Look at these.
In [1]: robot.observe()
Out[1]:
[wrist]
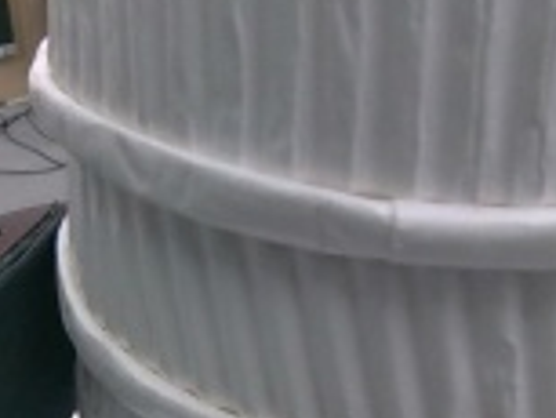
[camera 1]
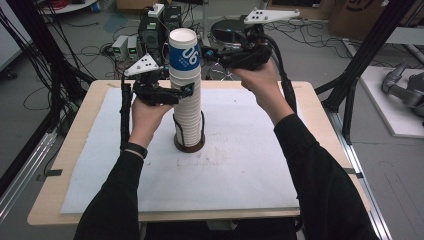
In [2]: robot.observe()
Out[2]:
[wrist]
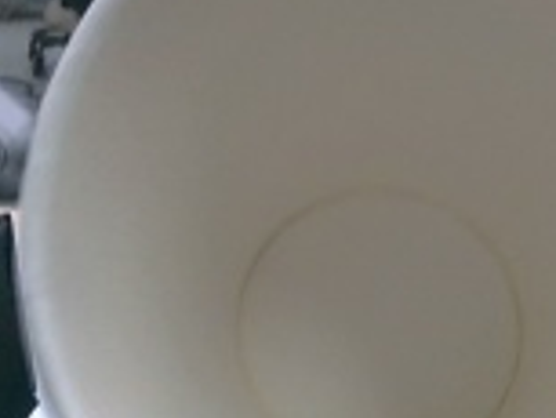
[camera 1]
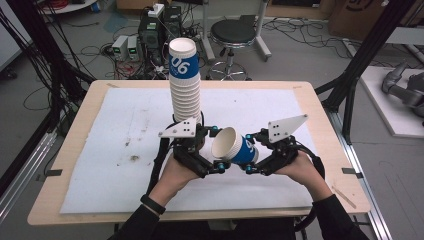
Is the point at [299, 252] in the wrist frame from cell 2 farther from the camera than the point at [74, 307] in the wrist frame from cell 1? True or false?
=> True.
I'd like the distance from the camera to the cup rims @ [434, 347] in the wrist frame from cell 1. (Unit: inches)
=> 2.1 inches.
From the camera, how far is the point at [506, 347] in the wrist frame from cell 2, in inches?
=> 4.1 inches.
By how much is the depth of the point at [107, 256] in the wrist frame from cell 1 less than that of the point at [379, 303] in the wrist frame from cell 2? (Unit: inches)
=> 1.6 inches.
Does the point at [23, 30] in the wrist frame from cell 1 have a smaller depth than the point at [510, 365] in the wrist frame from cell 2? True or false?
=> False.
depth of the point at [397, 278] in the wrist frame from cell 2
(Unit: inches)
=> 4.2 inches.
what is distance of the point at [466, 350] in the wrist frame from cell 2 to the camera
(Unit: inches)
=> 4.1 inches.
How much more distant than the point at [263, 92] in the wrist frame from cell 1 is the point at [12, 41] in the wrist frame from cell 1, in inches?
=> 108.8 inches.
